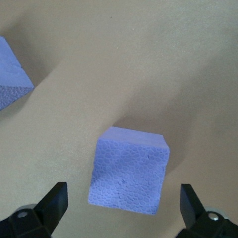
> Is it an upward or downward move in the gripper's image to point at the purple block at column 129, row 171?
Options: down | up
up
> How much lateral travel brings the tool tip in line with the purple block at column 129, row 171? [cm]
0.4 centimetres right
